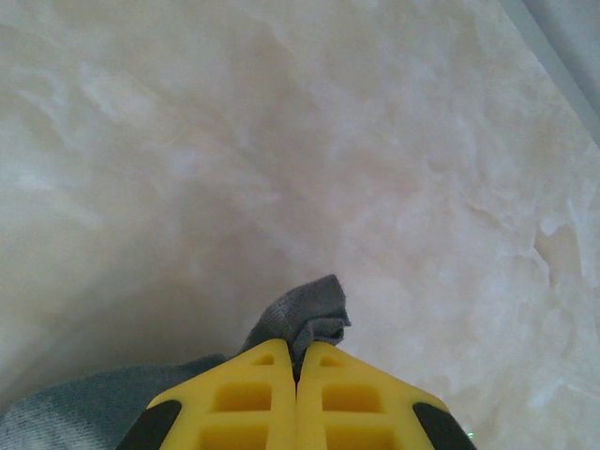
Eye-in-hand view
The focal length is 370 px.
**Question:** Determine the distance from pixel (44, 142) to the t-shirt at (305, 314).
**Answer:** 0.086 meters

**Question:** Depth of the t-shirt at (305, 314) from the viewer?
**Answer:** 0.098 meters

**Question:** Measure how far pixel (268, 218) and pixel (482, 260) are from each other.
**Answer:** 0.104 meters

